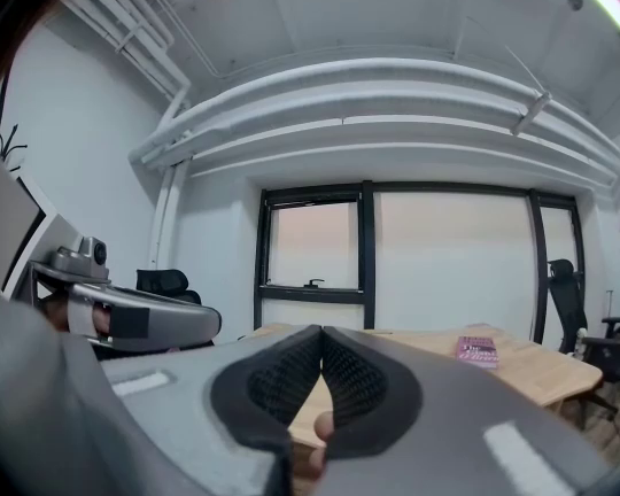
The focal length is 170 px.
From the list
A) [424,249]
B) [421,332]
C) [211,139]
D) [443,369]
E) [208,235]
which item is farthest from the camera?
[208,235]

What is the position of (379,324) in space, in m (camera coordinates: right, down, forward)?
(0.529, 0.598, 1.225)

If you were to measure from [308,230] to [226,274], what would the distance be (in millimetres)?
742

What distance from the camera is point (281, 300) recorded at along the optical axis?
1.447 meters

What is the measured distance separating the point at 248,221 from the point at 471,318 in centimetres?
200.1

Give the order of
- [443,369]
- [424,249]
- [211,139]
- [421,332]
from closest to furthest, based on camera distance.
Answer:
[443,369] < [421,332] < [211,139] < [424,249]

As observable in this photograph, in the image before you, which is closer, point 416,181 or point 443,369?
point 443,369

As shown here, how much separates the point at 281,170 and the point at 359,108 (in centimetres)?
68.3

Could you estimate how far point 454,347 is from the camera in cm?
57.9

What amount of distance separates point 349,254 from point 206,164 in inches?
61.79

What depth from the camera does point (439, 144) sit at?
929mm

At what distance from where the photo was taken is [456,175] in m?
1.015

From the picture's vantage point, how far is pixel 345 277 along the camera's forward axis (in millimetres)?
1352

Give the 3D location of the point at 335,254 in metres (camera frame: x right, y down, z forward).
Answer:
(0.208, 0.052, 1.388)

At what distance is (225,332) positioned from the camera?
3.997ft

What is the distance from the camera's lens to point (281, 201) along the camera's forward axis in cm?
148.9

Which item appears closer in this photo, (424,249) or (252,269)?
(424,249)

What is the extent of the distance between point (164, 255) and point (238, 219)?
2.306ft

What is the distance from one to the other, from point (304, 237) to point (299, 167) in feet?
1.874

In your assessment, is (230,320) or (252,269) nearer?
(230,320)

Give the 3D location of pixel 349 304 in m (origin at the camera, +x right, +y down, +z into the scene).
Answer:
(0.304, 0.446, 1.298)

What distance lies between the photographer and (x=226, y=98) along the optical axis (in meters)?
0.751

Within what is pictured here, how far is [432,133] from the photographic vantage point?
0.922 m
